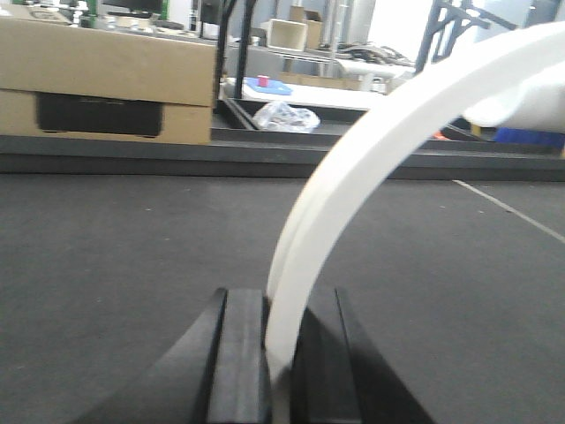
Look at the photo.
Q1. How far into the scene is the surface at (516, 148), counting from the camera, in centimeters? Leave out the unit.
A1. 158.7

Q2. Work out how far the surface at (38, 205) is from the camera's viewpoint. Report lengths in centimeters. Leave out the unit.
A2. 77.3

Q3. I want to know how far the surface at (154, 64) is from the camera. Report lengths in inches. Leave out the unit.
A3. 35.2

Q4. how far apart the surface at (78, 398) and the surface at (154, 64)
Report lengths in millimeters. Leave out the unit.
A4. 656

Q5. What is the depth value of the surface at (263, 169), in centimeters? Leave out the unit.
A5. 104.3

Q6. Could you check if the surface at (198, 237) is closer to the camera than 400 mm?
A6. Nope.

